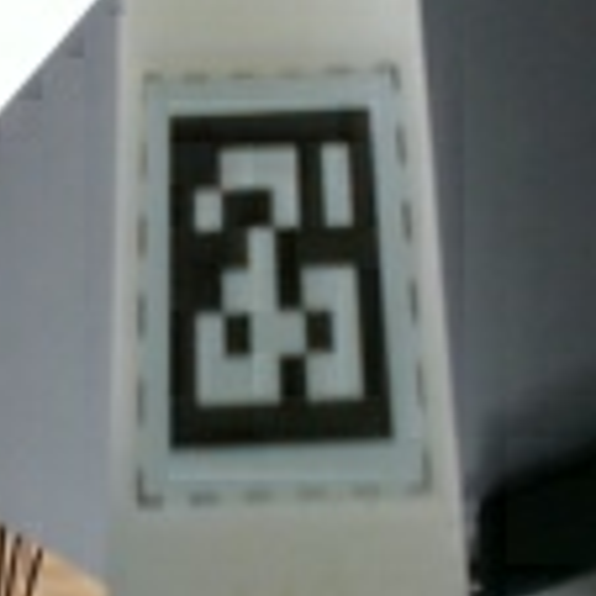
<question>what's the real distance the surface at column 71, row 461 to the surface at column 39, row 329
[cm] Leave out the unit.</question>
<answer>8.2</answer>
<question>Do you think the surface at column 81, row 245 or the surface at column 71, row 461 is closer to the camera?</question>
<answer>surface at column 81, row 245</answer>
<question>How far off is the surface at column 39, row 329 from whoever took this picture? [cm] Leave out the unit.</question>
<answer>35.8</answer>
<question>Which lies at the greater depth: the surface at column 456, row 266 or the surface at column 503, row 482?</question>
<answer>surface at column 503, row 482</answer>
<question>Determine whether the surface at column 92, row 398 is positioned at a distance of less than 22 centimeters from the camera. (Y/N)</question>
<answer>N.</answer>
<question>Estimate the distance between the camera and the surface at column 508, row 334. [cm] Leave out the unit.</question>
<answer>36.7</answer>
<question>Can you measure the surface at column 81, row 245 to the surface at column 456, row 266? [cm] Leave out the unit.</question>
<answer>14.9</answer>
